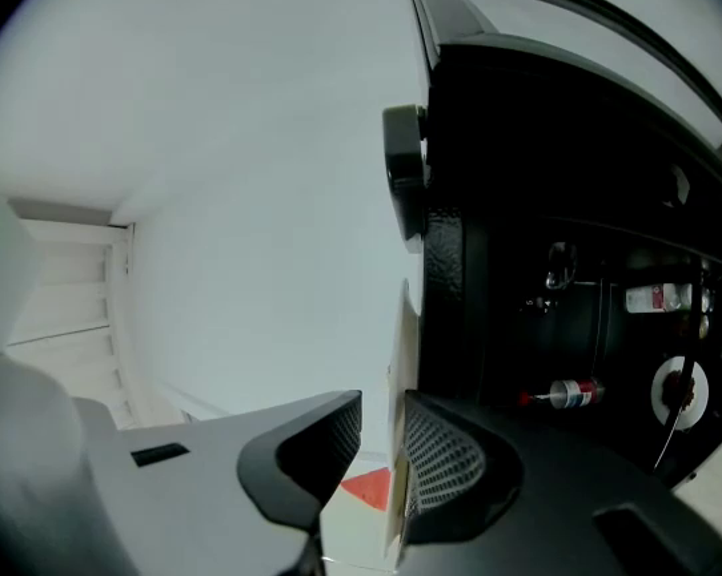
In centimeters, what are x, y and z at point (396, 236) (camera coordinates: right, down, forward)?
(8.0, -11.9, 44.8)

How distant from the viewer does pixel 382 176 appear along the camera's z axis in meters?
0.45

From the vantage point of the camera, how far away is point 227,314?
618 millimetres

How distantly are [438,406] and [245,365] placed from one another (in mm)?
709

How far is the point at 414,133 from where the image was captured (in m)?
0.07

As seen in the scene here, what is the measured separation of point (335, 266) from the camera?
495mm

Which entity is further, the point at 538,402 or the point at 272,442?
the point at 538,402

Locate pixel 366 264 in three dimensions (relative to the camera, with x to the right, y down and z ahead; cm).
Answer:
(1.4, -5.7, 47.2)

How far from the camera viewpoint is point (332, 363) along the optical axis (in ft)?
1.69

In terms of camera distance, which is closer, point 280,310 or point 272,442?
point 272,442

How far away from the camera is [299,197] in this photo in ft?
1.69

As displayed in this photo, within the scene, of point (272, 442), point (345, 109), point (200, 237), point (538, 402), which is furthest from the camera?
point (200, 237)

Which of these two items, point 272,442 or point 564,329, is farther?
point 564,329

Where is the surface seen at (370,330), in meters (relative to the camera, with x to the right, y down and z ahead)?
(0.023, 0.103, 0.479)

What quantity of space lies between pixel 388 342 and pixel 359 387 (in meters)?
0.15

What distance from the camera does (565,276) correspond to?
4.23 inches

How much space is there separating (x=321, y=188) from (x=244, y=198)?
0.912 ft

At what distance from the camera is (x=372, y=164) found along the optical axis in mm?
451

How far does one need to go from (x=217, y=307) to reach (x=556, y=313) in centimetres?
95.7

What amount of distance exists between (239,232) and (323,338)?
0.42 metres

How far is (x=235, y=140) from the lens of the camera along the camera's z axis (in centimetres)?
47.4

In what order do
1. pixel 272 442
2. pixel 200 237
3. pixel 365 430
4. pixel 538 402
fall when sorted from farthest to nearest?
pixel 200 237 → pixel 365 430 → pixel 538 402 → pixel 272 442

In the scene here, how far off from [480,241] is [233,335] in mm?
738
